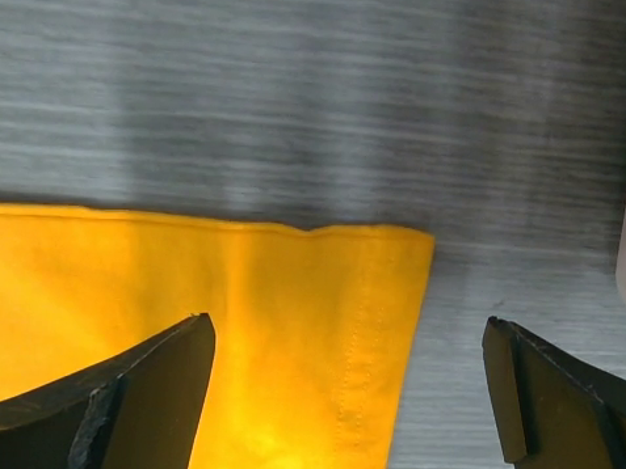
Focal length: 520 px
<question>Quick one: depth of the orange cloth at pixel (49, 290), in centimeters? A rough figure will do.</question>
<answer>16 centimeters</answer>
<question>Estimate the left/right move needed to align the gripper with the orange cloth. Use centimeters. A rough figure will do.</question>
<answer>left: 9 centimeters</answer>
